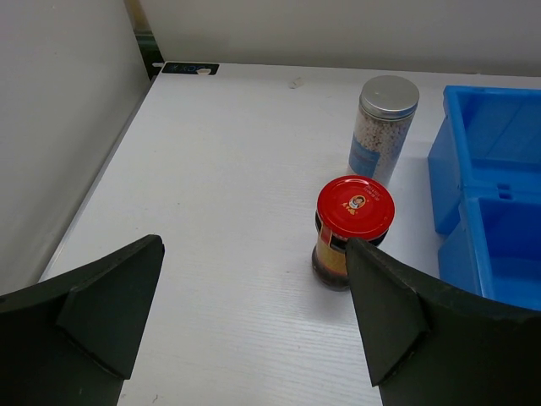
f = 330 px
Q1. distance from camera to the spot at pixel (x=489, y=68)?
Options: 57.0 cm | 26.4 cm
A1. 57.0 cm

Q2. what depth is the spot at pixel (x=45, y=172) at
Options: 46.7 cm | 32.4 cm | 15.6 cm | 22.5 cm
A2. 46.7 cm

Q3. How far off is the spot at pixel (x=410, y=15) from whoever took this picture?
Options: 11.8 cm | 109.9 cm | 52.2 cm | 24.8 cm
A3. 52.2 cm

